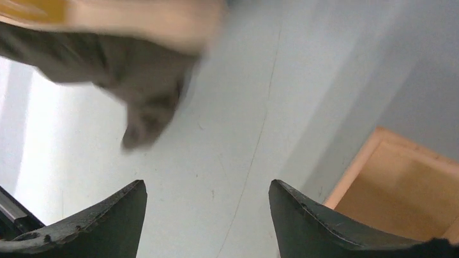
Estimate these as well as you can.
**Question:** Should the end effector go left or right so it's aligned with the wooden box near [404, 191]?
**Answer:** Right.

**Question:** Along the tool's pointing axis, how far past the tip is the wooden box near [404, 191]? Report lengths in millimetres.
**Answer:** ~29 millimetres.

